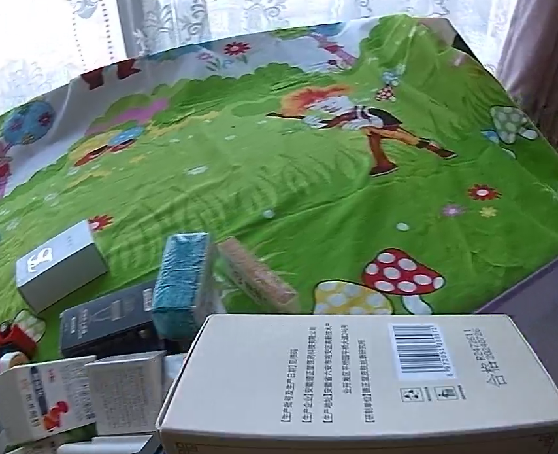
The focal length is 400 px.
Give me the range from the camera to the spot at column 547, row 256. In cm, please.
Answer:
29.8 cm, roughly.
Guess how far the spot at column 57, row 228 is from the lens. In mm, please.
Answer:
It's roughly 408 mm from the lens.
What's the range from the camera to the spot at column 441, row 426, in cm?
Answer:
Approximately 7.0 cm.
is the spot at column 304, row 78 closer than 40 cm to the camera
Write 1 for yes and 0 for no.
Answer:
0
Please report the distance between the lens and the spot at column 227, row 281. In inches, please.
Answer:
12.5 in from the camera.
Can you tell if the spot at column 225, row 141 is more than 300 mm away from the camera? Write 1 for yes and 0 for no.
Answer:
1
